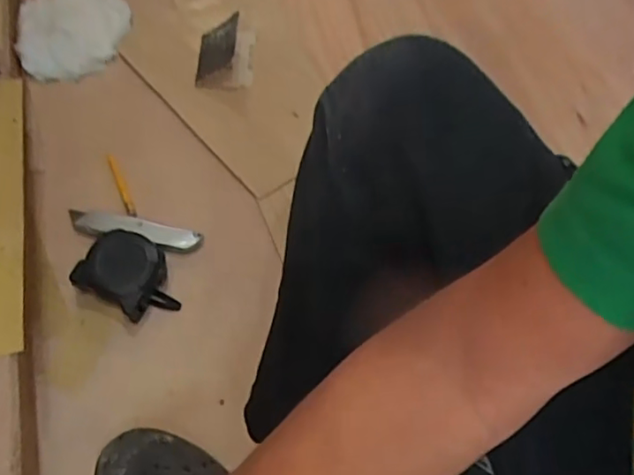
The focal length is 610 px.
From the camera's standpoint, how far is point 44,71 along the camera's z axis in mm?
849

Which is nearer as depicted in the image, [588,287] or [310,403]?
[588,287]

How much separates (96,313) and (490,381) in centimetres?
50.1

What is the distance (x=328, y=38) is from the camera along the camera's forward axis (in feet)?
2.582

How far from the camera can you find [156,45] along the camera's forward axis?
2.804ft

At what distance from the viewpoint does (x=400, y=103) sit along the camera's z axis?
443 millimetres

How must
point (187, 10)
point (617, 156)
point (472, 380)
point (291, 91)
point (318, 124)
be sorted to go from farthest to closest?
point (187, 10)
point (291, 91)
point (318, 124)
point (472, 380)
point (617, 156)

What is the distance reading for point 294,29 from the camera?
859 millimetres

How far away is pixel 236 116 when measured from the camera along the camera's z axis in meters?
0.843

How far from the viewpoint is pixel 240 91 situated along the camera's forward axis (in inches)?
33.42

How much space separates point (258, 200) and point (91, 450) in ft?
1.106

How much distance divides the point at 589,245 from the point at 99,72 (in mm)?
777

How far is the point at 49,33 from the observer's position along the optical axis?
84.4 centimetres

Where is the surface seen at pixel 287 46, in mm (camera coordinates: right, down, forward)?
(-42, -273, 867)

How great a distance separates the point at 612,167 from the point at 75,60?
80.2 cm

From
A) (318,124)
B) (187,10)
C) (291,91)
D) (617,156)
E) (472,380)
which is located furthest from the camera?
(187,10)

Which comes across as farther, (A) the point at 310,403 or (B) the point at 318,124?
(B) the point at 318,124

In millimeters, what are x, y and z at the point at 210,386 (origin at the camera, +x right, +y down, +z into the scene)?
(-108, 151, 615)

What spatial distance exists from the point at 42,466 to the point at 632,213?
0.560 metres

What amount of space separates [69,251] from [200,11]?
44.6 cm

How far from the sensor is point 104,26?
88.3 centimetres

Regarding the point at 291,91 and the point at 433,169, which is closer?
the point at 433,169

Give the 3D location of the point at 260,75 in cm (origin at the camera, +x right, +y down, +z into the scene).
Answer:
(-7.9, -22.5, 84.1)
